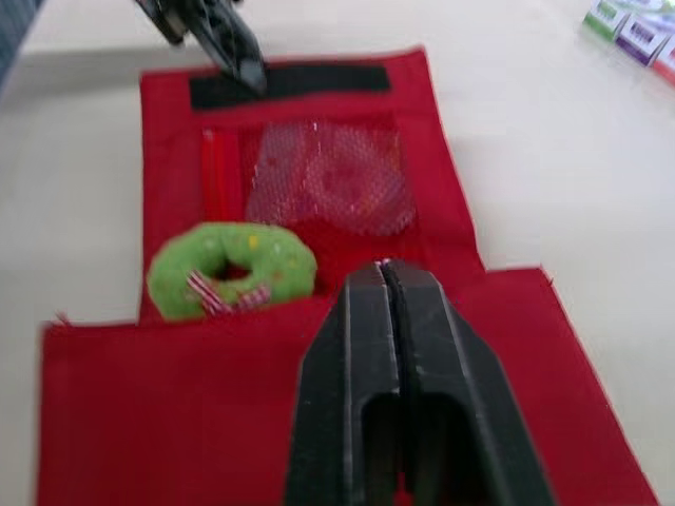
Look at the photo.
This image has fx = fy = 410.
[request] Of point column 277, row 182 and point column 153, row 310, which is a longer way from the camera? Answer in a sentence.
[reply] From the camera's viewpoint, the farther of point column 277, row 182 and point column 153, row 310 is point column 277, row 182.
[request] What's the depth of point column 399, row 209 in this frame? Answer in a sentence.
[reply] In this image, the depth of point column 399, row 209 is roughly 23.0 cm.
[request] Pick the nearer of point column 191, row 113 and point column 169, row 272. Answer in a sentence.
[reply] Of point column 191, row 113 and point column 169, row 272, the lower depth value goes to point column 169, row 272.
[request] Not the pixel distance, the real one: how far is point column 191, row 113 from point column 169, row 272? Answer in a sentence.
[reply] Point column 191, row 113 and point column 169, row 272 sit about 11.9 cm from each other.
